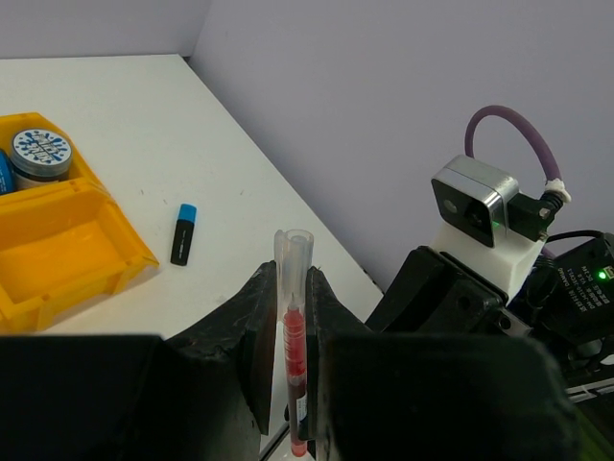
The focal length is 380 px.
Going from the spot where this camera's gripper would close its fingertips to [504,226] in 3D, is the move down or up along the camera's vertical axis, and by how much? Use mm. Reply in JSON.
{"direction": "up", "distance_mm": 21}

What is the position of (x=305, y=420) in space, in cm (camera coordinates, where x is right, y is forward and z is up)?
(-0.1, 19.4, -9.6)

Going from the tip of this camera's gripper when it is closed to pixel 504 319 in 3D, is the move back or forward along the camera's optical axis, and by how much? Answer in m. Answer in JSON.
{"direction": "forward", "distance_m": 0.053}

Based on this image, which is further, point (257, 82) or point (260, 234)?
point (257, 82)

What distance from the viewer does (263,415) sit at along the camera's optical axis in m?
0.103

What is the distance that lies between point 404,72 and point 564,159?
0.279 m

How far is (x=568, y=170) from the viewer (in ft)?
1.796

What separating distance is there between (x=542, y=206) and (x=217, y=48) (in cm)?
80.1

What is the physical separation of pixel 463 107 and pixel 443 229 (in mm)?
442

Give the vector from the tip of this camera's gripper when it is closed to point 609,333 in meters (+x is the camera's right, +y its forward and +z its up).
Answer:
(0.194, 0.082, -0.045)

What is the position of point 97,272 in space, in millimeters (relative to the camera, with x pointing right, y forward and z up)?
(-231, 412, -42)

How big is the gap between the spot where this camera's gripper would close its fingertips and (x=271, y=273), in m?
0.017

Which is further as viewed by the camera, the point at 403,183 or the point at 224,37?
the point at 224,37

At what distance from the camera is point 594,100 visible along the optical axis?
50.1 centimetres

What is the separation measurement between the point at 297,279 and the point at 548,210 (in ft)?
0.434

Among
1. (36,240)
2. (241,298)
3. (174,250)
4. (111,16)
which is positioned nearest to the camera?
(241,298)

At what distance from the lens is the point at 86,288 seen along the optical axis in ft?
1.362

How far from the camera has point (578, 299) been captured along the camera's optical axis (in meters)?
0.231

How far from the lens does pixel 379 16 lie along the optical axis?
2.005ft

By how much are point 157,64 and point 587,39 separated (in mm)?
738

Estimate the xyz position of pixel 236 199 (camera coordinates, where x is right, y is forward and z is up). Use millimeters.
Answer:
(-128, 687, 63)

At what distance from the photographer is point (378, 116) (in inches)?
26.60

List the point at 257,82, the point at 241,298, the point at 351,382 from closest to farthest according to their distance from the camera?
the point at 351,382 < the point at 241,298 < the point at 257,82

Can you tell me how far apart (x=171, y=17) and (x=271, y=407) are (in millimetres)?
735

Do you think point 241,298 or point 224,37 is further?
point 224,37

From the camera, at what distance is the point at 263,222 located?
69.1 cm

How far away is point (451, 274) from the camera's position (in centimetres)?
21.8
